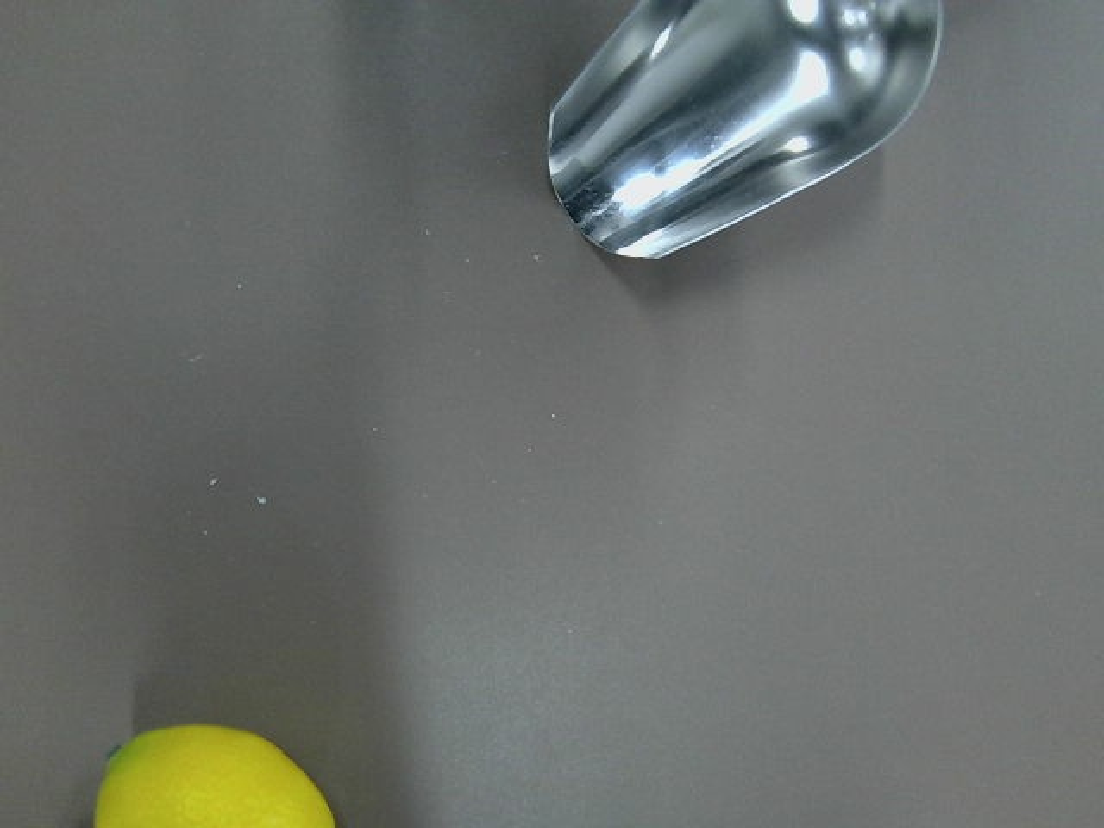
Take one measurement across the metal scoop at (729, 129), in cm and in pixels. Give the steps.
Actual span ≈ 12.6 cm
Opposite edges: (549, 129), (896, 129)
Apparent span = 896 - 549 = 347 px
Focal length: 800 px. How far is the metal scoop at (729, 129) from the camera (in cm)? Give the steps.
Distance from the camera = focal length * actual span / apparent span = 800 * 12.6 / 347 = 29.0 cm
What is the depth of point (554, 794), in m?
0.327
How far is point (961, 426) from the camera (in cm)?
33.3
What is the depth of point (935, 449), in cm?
33.3
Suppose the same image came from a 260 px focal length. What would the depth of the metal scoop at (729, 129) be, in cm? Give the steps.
Distance from the camera = focal length * actual span / apparent span = 260 * 12.6 / 347 = 9.4 cm
